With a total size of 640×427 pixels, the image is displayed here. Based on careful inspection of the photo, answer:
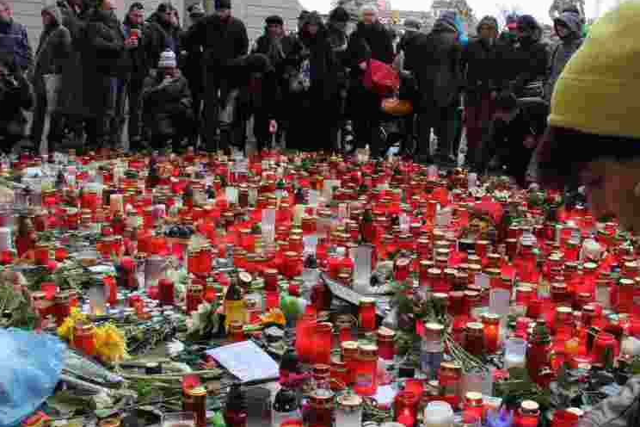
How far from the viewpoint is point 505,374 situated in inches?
131

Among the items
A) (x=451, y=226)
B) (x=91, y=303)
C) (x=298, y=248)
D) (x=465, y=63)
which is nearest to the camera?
(x=91, y=303)

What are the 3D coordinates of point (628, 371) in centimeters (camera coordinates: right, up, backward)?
(132, -68, -327)

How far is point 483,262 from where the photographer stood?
4.58 m

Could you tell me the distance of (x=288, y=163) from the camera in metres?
8.36

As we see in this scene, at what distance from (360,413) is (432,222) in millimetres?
3223

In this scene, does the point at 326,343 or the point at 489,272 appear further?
the point at 489,272

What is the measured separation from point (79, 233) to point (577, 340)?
342 centimetres

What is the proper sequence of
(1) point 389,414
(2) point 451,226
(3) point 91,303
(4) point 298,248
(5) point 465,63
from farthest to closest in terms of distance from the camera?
(5) point 465,63 > (2) point 451,226 > (4) point 298,248 > (3) point 91,303 > (1) point 389,414

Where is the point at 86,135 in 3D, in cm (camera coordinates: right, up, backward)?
(-303, 101, -1015)

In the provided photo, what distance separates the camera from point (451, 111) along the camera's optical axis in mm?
9821

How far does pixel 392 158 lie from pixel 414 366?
20.0 feet

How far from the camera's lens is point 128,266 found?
4.36 m

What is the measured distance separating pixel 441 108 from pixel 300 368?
6899 mm

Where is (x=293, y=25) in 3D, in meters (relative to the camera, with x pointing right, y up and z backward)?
(-0.69, 4.96, -20.32)

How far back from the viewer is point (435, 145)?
1124 centimetres

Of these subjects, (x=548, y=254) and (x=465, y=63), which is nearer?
(x=548, y=254)

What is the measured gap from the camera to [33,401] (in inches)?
117

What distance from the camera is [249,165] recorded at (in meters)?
8.11

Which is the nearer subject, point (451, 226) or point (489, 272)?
point (489, 272)

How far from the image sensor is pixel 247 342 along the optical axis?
3.50m

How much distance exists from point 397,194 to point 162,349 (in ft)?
10.6

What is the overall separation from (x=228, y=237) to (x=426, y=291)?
1.59m
